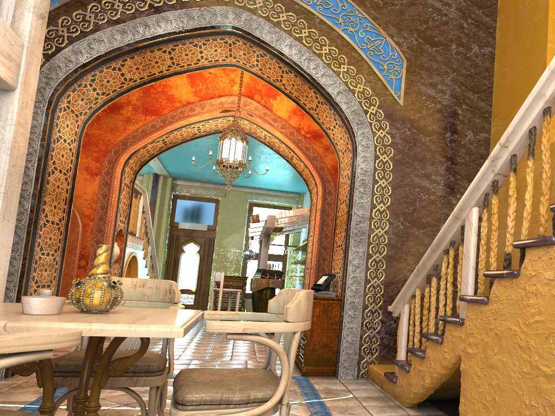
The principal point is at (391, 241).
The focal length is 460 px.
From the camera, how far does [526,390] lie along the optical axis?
2.81 metres

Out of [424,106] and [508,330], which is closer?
[508,330]

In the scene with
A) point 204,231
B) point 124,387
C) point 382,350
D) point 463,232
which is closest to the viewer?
point 124,387

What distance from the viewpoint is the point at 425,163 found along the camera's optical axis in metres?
6.61

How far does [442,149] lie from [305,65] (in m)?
2.22

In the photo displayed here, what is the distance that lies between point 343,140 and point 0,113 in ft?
13.4

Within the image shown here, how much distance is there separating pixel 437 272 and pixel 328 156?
18.4ft

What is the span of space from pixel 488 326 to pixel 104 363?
7.70ft

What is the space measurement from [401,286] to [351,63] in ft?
10.4

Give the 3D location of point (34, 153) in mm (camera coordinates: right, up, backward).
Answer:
(-3924, 971, -5090)

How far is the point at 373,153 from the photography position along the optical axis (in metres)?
6.28

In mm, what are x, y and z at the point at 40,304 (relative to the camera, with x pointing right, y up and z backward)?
(-1516, -278, -2018)

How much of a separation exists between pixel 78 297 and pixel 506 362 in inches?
97.2

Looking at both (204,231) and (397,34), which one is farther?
(204,231)

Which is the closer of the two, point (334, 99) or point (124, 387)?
point (124, 387)

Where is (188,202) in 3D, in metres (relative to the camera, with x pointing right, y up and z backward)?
(-6.95, 1.34, -16.00)

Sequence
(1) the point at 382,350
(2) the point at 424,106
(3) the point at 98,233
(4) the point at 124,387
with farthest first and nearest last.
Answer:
(3) the point at 98,233 > (2) the point at 424,106 > (1) the point at 382,350 > (4) the point at 124,387

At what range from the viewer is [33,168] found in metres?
5.08

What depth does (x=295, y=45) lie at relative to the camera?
19.9 ft

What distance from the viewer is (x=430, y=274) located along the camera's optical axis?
15.4 ft

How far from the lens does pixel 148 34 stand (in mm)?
5533

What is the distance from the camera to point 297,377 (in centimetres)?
590

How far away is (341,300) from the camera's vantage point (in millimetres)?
6168
